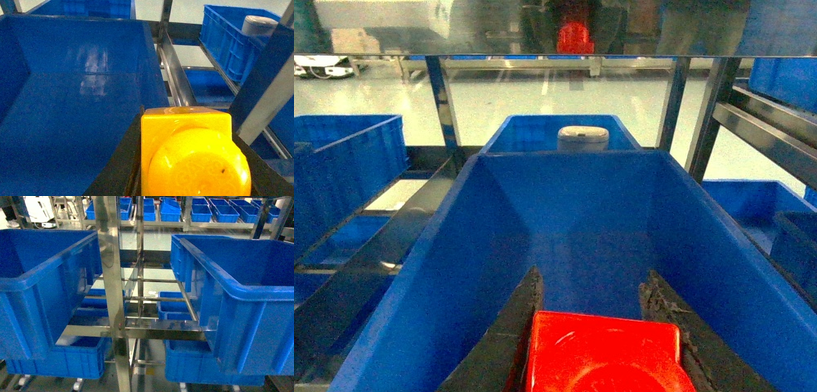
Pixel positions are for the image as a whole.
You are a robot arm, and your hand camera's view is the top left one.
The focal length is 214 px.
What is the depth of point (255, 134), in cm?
30.4
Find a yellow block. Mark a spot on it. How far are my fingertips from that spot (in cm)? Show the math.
Where the fingertips would meet: at (175, 122), depth ≈ 10.0 cm
Yellow block: at (189, 151), depth ≈ 6.1 cm
Ahead = object depth − fingertip depth = 6.1 − 10.0 = -3.9 cm
Right of the fingertips ≈ 0.1 cm
Down from the fingertips ≈ -0.1 cm
Straight-line distance = √(ahead² + right² + down²) = √((-3.9)² + 0.1² + (-0.1)²) = 3.9 cm
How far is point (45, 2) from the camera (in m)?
0.760
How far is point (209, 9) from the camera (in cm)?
92.8
